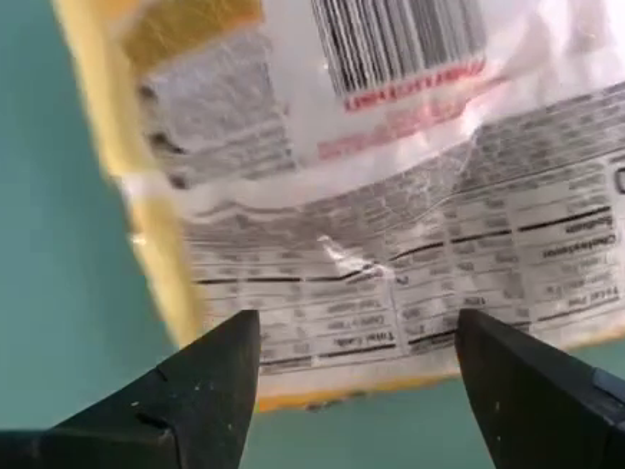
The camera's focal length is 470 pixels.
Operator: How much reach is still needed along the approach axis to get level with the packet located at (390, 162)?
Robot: About 0.8 in
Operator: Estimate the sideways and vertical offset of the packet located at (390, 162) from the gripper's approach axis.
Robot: Right by 0.2 in, up by 1.5 in
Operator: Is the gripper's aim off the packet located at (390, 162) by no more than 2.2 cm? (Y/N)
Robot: N
